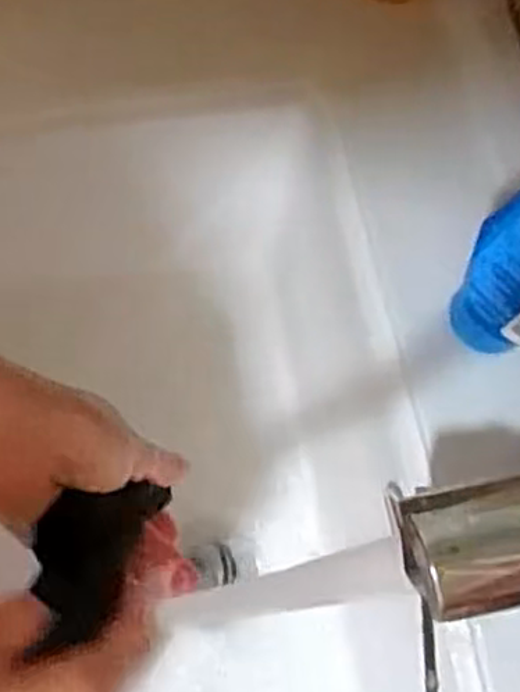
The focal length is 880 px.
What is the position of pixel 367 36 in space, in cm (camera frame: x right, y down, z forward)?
(6.9, -20.1, 56.8)

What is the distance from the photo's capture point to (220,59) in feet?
1.895

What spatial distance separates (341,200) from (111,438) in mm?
245

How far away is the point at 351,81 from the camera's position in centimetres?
58.4

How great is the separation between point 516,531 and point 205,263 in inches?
16.15

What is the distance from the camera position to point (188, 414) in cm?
61.8

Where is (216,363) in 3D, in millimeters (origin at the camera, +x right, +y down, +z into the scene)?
(-32, 11, 617)

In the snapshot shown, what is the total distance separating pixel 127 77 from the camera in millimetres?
568

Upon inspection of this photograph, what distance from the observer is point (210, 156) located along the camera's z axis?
1.872 ft

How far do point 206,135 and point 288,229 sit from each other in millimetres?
84

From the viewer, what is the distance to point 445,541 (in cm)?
21.5

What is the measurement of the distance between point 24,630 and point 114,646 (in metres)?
0.038

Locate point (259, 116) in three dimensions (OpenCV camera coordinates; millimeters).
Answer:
(-1, -146, 549)

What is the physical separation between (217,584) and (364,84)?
0.340 m

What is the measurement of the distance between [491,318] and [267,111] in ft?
0.626

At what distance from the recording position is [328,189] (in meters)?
0.573

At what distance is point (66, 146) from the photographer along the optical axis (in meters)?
0.569

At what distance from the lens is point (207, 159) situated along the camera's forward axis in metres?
0.571
